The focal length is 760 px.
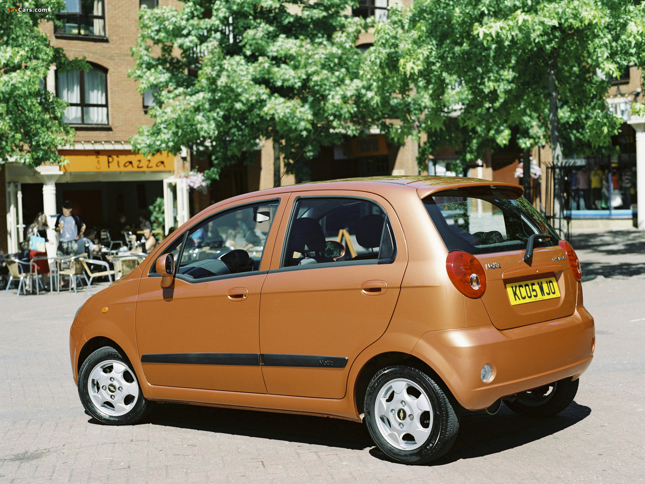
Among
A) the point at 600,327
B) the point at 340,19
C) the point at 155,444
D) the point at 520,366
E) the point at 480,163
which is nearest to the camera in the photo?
the point at 520,366

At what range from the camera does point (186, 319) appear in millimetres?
5082

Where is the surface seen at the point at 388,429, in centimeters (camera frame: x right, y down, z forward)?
(38, 107, 437)

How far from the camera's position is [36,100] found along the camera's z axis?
1692 cm

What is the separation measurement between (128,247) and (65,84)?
607 centimetres

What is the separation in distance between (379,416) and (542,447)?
3.40 feet

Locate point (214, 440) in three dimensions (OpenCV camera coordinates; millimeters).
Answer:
(-716, 1313, 5043)

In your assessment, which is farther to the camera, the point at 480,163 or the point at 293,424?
the point at 480,163

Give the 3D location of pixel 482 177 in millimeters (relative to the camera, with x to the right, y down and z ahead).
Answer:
(7318, -2955, 34812)

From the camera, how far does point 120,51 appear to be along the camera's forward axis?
27.0 metres

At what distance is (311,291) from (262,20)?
17.1 metres

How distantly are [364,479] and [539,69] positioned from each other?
38.0ft

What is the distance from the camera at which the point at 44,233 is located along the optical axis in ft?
56.8

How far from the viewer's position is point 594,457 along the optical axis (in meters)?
4.33

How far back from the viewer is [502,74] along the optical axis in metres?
13.8

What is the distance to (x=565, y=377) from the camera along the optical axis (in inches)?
182

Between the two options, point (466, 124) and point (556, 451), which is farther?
point (466, 124)

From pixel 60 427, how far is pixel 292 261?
228 centimetres

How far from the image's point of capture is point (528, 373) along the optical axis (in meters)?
4.27

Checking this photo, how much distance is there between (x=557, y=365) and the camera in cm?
445

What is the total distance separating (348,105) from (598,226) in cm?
1500

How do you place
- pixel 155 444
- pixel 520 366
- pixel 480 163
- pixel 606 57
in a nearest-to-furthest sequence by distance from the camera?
1. pixel 520 366
2. pixel 155 444
3. pixel 606 57
4. pixel 480 163
